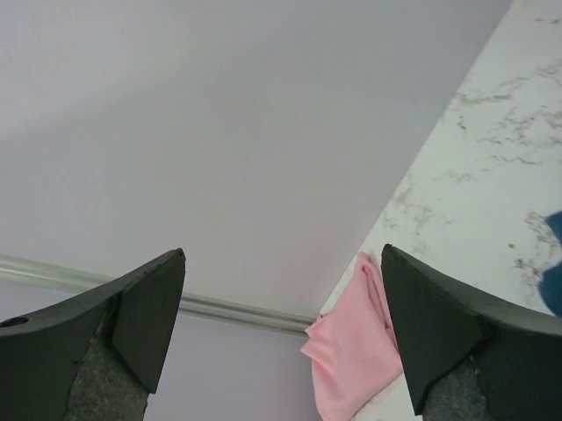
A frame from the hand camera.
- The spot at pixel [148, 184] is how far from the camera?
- I'd estimate 53.2 centimeters.
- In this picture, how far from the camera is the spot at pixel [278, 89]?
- Approximately 45.9 centimeters.
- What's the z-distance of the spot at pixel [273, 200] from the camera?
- 56.0 centimeters, roughly.
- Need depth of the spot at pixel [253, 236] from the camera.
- Estimated at 59.9 centimeters.
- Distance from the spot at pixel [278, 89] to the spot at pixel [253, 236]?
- I'd say 25.3 centimeters.
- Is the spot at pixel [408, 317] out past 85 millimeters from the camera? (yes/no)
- Yes
